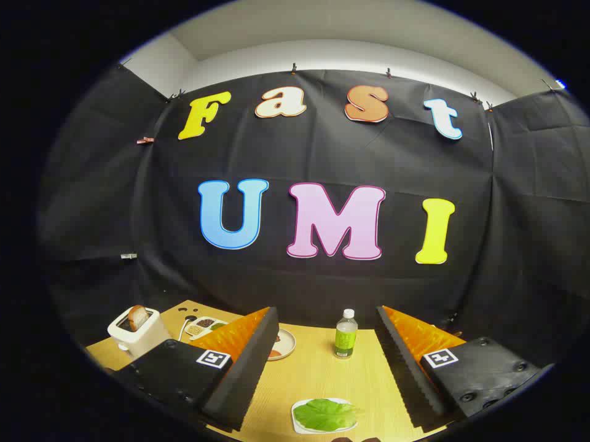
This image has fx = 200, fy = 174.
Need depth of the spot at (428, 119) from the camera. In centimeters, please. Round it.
65
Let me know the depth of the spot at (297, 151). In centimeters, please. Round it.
74
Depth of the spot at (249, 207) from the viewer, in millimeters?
769
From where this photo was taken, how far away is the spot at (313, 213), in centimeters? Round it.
72
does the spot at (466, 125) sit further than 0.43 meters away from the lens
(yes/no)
yes
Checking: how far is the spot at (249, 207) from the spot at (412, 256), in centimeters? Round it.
66
